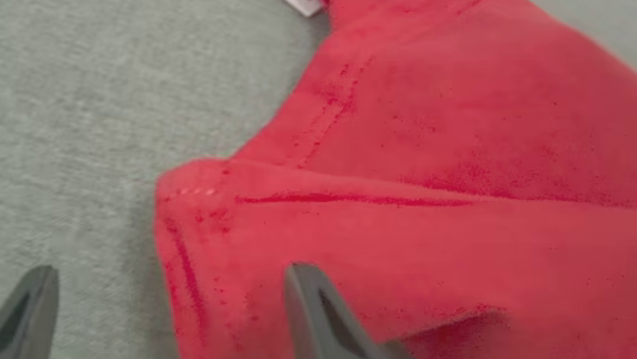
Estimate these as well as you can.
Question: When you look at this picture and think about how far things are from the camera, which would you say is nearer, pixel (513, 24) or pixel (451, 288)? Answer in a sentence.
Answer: Depth-wise, of pixel (513, 24) and pixel (451, 288), the nearer is pixel (451, 288).

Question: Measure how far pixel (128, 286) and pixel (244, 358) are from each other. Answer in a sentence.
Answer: Going straight from pixel (128, 286) to pixel (244, 358) covers 1.4 in.

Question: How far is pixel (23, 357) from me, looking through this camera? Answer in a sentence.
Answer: The distance from the camera to pixel (23, 357) is 3.1 in.

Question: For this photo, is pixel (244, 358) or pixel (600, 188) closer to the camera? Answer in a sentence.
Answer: Comparing how far pixel (244, 358) and pixel (600, 188) are from the camera, the nearer is pixel (244, 358).

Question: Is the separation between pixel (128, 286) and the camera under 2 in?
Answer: No.

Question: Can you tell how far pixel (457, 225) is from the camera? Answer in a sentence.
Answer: The range from the camera to pixel (457, 225) is 5.8 in.

